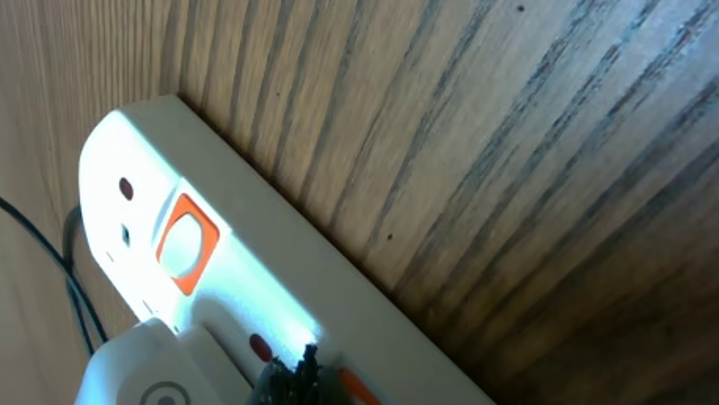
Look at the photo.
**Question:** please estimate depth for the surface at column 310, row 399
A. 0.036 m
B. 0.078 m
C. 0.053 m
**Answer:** B. 0.078 m

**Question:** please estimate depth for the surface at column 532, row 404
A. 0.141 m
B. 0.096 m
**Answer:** B. 0.096 m

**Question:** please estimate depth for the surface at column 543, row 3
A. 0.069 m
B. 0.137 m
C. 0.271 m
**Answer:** A. 0.069 m

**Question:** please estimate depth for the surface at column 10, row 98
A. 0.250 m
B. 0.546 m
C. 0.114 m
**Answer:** A. 0.250 m

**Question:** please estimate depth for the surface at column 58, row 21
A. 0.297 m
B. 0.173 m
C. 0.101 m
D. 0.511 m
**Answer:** B. 0.173 m

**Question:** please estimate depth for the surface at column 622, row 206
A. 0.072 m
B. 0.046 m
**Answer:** A. 0.072 m

